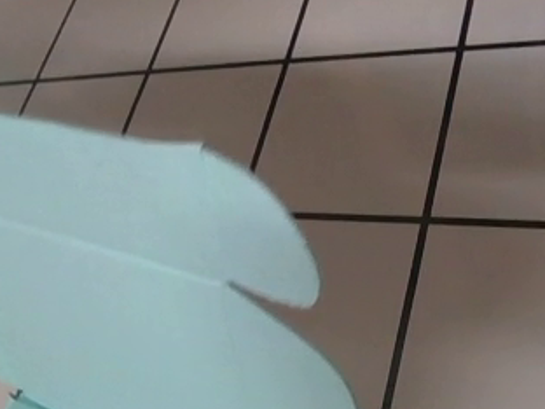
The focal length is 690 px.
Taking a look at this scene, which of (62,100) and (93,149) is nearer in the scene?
(93,149)

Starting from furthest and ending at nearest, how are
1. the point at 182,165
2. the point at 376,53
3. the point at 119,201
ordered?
the point at 376,53, the point at 119,201, the point at 182,165

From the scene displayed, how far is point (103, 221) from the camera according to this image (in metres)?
0.198

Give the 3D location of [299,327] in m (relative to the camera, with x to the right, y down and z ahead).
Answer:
(0.013, 0.057, 0.313)

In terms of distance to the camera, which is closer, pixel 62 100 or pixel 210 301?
pixel 210 301

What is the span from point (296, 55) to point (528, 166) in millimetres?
156

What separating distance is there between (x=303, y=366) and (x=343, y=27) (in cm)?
26.2

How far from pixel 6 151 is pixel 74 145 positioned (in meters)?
0.032

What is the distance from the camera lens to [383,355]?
28.8 centimetres

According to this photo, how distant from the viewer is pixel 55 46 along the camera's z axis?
20.28 inches

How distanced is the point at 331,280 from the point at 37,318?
0.131m

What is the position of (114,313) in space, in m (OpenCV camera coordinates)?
(-0.052, 0.036, 0.229)

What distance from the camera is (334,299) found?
313 millimetres

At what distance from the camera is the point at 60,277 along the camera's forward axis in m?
0.230

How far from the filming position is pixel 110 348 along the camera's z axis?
24.4cm

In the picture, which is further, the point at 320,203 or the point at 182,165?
the point at 320,203

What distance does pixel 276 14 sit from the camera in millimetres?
430

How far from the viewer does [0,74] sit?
0.526m

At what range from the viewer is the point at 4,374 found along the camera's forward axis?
0.293m

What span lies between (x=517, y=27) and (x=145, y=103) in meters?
0.221

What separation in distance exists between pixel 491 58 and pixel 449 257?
0.363 ft

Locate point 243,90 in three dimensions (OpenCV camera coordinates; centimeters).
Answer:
(-1.6, -6.5, 40.9)

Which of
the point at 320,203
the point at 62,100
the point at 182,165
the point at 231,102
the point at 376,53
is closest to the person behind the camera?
the point at 182,165
